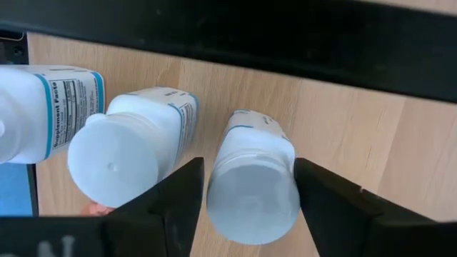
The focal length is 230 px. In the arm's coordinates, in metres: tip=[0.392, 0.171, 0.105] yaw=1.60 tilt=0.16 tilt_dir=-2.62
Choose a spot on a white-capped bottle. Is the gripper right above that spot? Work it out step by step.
White-capped bottle: pixel (253, 188)
Going straight down, the gripper lands at: (249, 166)
Gap right in the picture ≈ 0.001 m
Gap up in the picture ≈ -0.001 m
Picture right, in the arm's axes = (cos(yaw), sin(yaw)) = (cos(1.60), sin(1.60)) = (-0.029, 1.000)
Picture up, in the arm's axes = (-sin(yaw), cos(yaw)) = (-1.000, -0.029)
Move = gap right * picture right + gap up * picture up = 0.001 * (-0.029, 1.000) + (-0.001) * (-1.000, -0.029) = (0.001, 0.001) m
New position = tip + move = (0.392, 0.171) + (0.001, 0.001) = (0.393, 0.172) m
Length of the move = sqrt(0.001^2 + 0.001^2) = 0.001 m
Lined up (within 0.02 m)? 0.001 < 0.02, so yes
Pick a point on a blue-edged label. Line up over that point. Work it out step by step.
Blue-edged label: pixel (50, 110)
Going straight down, the gripper lands at: (249, 166)
Gap right in the picture ≈ -0.106 m
Gap up in the picture ≈ 0.024 m
Picture right, in the arm's axes = (cos(yaw), sin(yaw)) = (cos(1.60), sin(1.60)) = (-0.029, 1.000)
Picture up, in the arm's axes = (-sin(yaw), cos(yaw)) = (-1.000, -0.029)
Move = gap right * picture right + gap up * picture up = -0.106 * (-0.029, 1.000) + 0.024 * (-1.000, -0.029) = (-0.021, -0.107) m
New position = tip + move = (0.392, 0.171) + (-0.021, -0.107) = (0.371, 0.064) m
Length of the move = sqrt((-0.021)^2 + (-0.107)^2) = 0.109 m
Lined up to begin with (within 0.02 m)? 0.109 >= 0.02, so no
